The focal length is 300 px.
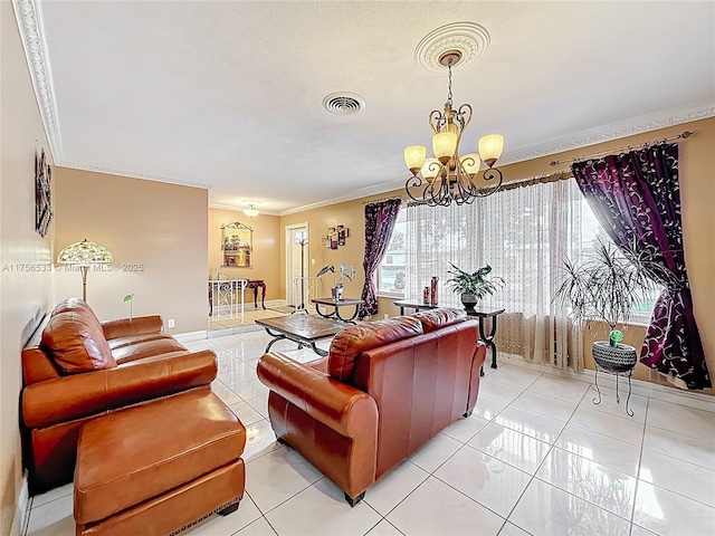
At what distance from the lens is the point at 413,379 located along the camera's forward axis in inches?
70.6

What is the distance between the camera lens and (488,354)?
13.1ft

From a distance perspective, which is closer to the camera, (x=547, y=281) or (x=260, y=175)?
(x=547, y=281)

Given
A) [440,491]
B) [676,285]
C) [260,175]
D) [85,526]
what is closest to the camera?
[85,526]

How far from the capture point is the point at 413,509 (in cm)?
157

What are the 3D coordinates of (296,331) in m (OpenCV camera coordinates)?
(-0.66, 0.68, 3.28)

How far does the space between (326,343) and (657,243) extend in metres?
3.76

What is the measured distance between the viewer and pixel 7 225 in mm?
1310

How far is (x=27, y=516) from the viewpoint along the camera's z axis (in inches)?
59.4

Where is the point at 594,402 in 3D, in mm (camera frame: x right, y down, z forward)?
(2146, 1217, 2740)

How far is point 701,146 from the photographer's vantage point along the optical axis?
2.58 meters

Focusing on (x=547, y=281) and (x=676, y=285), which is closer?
(x=676, y=285)

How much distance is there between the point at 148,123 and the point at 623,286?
180 inches

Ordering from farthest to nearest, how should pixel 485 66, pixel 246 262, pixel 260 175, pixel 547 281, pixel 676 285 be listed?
1. pixel 246 262
2. pixel 260 175
3. pixel 547 281
4. pixel 676 285
5. pixel 485 66

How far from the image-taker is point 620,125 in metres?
2.91

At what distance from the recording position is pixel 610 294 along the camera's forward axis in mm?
2682

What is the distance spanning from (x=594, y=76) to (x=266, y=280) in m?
7.06

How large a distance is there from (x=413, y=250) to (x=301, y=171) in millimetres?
2087

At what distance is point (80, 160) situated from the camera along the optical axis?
12.5 ft

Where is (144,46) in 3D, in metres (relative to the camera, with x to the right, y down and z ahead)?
(-1.30, -1.35, 1.85)

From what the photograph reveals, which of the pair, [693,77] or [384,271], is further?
[384,271]

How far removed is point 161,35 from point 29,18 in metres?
0.61

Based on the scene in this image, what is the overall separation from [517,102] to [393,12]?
1.46m
